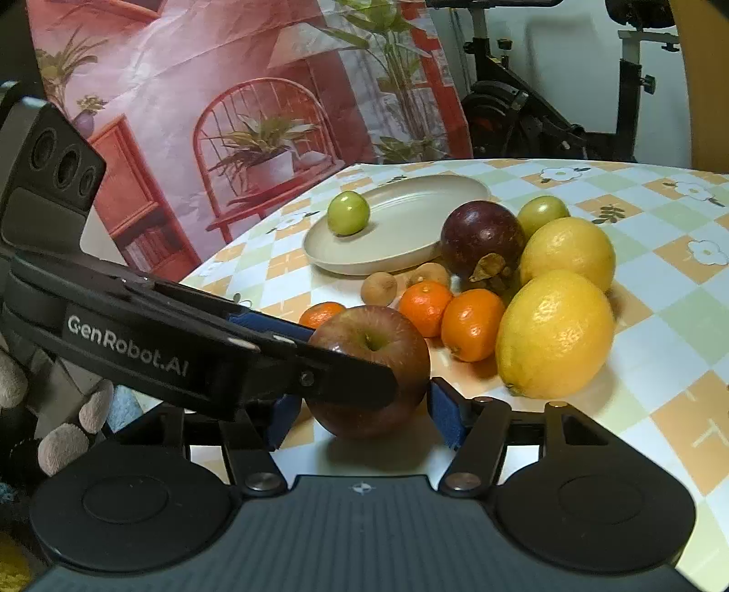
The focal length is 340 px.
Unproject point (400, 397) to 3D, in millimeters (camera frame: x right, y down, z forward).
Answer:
(14, 35, 119)

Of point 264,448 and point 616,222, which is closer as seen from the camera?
point 264,448

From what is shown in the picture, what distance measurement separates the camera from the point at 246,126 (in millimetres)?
818

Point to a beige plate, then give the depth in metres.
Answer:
(410,227), 0.332 metres

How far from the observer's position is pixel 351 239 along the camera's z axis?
35.4 cm

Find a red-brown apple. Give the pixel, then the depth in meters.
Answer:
(377, 345), 0.128 meters

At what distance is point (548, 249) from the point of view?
0.164 metres

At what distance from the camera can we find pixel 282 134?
34.25 inches

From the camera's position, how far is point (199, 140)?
777mm

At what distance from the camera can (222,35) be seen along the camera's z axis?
661 mm

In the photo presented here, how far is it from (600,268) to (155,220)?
98.6 centimetres

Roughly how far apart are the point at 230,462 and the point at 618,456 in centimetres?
8.4

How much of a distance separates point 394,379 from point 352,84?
1023 mm

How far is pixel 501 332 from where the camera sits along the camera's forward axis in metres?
0.142

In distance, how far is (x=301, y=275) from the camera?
340 millimetres

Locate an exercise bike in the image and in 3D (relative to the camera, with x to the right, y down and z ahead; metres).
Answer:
(523, 114), at (0.542, -0.623, 0.922)

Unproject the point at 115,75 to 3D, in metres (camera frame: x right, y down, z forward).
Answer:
(-0.668, -0.607, 0.578)

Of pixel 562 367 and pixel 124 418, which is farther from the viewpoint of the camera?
pixel 124 418

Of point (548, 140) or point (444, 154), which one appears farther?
point (444, 154)

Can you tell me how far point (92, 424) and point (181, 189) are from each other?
87.9cm
